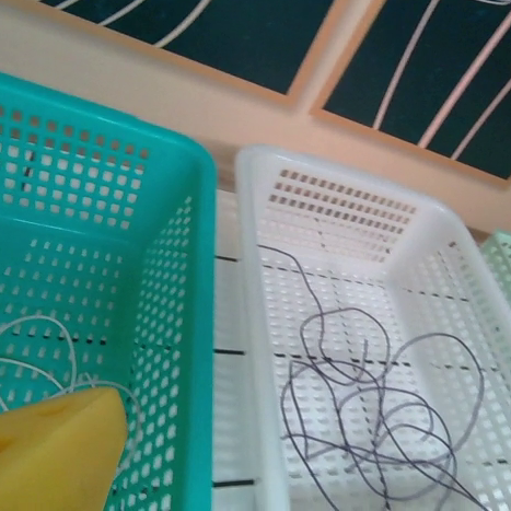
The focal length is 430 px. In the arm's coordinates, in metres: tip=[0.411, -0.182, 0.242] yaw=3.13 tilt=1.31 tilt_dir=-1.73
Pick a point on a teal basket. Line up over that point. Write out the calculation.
Teal basket: pixel (100, 205)
Spot straight below the gripper: below the image
Offset right in the image ≈ -0.097 m
Offset up in the image ≈ 0.234 m
Image right, in the arm's axes = (cos(yaw), sin(yaw)) = (cos(3.13), sin(3.13)) = (-1.000, 0.012)
Image up, in the arm's axes = (-sin(yaw), cos(yaw)) = (-0.012, -1.000)
Move = offset right × image right + offset up × image up = -0.097 × (-1.000, 0.012) + 0.234 × (-0.012, -1.000) = (0.094, -0.235) m
Goal = tip + move = (0.411, -0.182) + (0.094, -0.235) = (0.505, -0.417) m
Distance to move = √(0.094² + (-0.235)²) = 0.253 m
Lined up already (within 0.02 m)? 0.253 ≥ 0.02, so no
